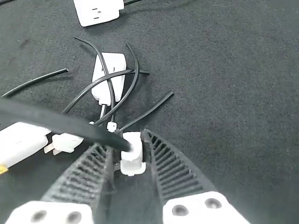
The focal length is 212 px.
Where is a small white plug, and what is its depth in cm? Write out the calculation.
Position in the image: (130, 158)
Endpoints: (121, 154), (142, 154)
Size in pixels = 142 - 121 = 21 px
Real size ≈ 1.2 cm
Depth = focal length * real size / size in pixels = 212 * 1.2 / 21 = 12.1 cm
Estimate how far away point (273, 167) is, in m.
0.197
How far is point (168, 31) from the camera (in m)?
0.259
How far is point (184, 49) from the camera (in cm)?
24.9
